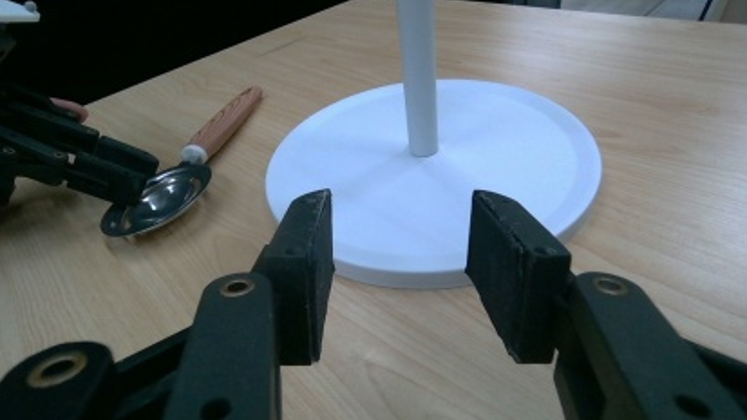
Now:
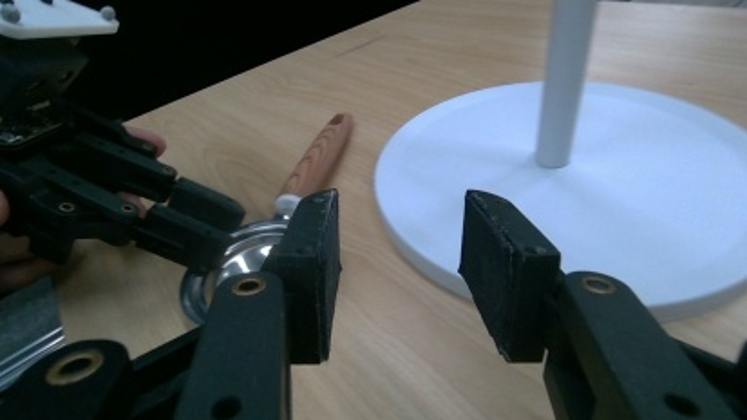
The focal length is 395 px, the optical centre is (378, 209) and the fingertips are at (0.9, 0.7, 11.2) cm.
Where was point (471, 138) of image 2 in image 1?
[359, 132]
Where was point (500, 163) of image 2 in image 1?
[379, 154]
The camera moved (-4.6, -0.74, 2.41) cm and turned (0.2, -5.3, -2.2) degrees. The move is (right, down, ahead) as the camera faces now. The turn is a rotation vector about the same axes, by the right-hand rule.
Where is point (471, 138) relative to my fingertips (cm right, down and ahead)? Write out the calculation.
Same point in image 1: (359, 132)
Lens distortion: small
Without the rotation = (359, 132) rotated by (-0.2, 5.3, 2.2) degrees = (398, 133)
Disparity in x = 398 − 471 = -73 px
Pixels from centre = 398 − 378 = 20 px
Depth = (focal length × move right − pixels from centre × move ahead) / disparity = (395 × (-4.6) − 20 × 2.41) / (-73) = (-1817 − 48.2) / (-73) = -1865.2 / (-73) = 25.6 cm
Right of the camera = (x − centre x) × depth / focal length = (471 − 378) × 25.6 / 395 = 6.0 cm
Down from the camera = (y − centre y) × depth / focal length = (138 − 209) × 25.6 / 395 = -4.6 cm
From the fingertips = (right, down, depth) − fingertips = (6.0, -4.6, 25.6) − (0.9, 0.7, 11.2) = (5.1, -5.3, 14.4) cm
Between the fingers? no
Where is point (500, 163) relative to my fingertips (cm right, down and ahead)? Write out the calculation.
Same point in image 1: (379, 154)
Lens distortion: small
Without the rotation = (379, 154) rotated by (-0.2, 5.3, 2.2) degrees = (418, 156)
Disparity in x = 418 − 500 = -82 px
Pixels from centre = 418 − 378 = 40 px
Depth = (focal length × move right − pixels from centre × move ahead) / disparity = (395 × (-4.6) − 40 × 2.41) / (-82) = (-1817 − 96.4) / (-82) = -1913.4 / (-82) = 23.3 cm
Right of the camera = (x − centre x) × depth / focal length = (500 − 378) × 23.3 / 395 = 7.2 cm
Down from the camera = (y − centre y) × depth / focal length = (163 − 209) × 23.3 / 395 = -2.7 cm
From the fingertips = (right, down, depth) − fingertips = (7.2, -2.7, 23.3) − (0.9, 0.7, 11.2) = (6.3, -3.4, 12.1) cm
Between the fingers? no
